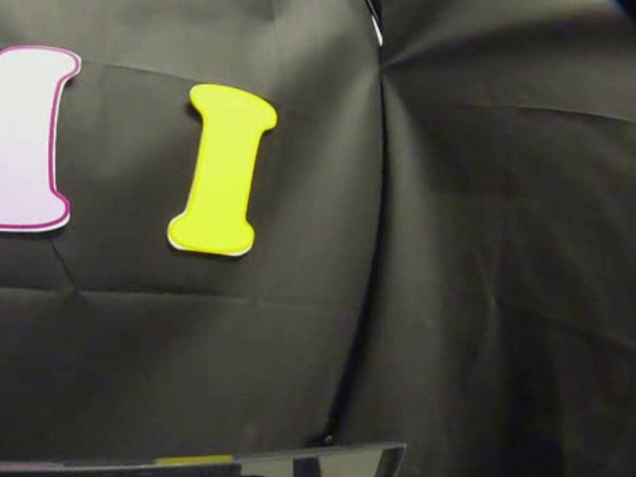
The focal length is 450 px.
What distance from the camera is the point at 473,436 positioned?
0.661 m

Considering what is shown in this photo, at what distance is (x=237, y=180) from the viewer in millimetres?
697

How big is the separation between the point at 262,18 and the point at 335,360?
0.727m

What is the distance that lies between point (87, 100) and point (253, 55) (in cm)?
31.0

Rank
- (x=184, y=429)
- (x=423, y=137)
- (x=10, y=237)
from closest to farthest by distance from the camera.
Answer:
(x=10, y=237) → (x=184, y=429) → (x=423, y=137)

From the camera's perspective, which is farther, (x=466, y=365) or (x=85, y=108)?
(x=466, y=365)

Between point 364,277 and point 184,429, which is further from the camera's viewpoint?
point 364,277

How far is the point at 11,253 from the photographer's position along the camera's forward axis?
47.9 cm

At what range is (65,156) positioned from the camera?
1.739 ft

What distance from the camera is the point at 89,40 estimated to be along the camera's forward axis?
0.555 meters

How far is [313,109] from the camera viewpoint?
0.803 meters

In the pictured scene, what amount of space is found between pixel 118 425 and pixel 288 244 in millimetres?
428

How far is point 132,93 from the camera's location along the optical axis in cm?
59.4

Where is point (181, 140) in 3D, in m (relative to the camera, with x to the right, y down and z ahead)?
(-0.186, -0.170, 0.640)

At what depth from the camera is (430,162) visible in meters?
0.846

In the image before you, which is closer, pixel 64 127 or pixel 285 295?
pixel 64 127

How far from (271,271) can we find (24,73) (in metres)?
0.506

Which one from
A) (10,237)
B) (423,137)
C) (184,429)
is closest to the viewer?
(10,237)

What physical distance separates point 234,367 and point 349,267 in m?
0.299

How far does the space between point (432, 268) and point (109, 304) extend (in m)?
0.549

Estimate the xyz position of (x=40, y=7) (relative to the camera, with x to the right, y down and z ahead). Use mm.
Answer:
(-334, -425, 508)

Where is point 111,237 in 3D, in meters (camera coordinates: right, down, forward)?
(-0.275, -0.007, 0.567)

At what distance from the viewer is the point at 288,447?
77.5cm
